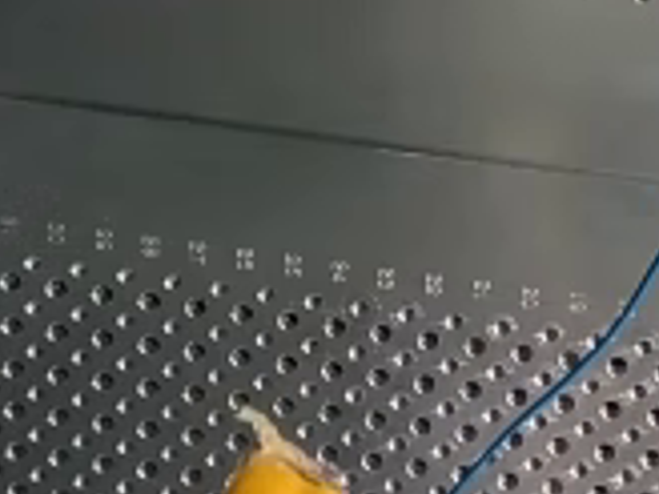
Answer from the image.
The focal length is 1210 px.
What's the distance from my viewpoint to the table at (283, 202), in cm? Roughly is fine. Don't use digits.
=> Fifty centimetres.
What's the distance from my viewpoint to the spot at pixel (600, 491), in cm? Roughly is fine. Don't use digits.
=> Fifty-one centimetres.
What's the distance from my viewpoint to the spot at pixel (508, 415), in cm? Roughly is fine. Don't use digits.
=> Fifty-one centimetres.
What's the distance from my viewpoint to the spot at pixel (38, 395), in cm? Roughly is fine. Don't use digits.
=> Fifty-six centimetres.
